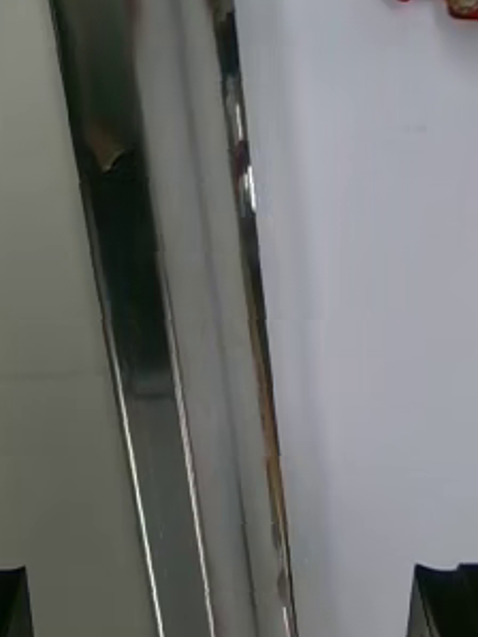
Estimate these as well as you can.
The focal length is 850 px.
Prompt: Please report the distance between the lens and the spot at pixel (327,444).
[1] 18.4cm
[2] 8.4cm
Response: [1]

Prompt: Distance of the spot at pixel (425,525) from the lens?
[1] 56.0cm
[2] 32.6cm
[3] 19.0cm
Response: [3]

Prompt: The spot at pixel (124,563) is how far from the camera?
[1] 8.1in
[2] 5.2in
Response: [1]

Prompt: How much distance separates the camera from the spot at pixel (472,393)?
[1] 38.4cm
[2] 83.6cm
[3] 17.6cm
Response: [3]

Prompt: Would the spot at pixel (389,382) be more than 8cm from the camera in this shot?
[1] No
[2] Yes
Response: [2]

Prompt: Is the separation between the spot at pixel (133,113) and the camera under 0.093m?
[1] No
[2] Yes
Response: [1]

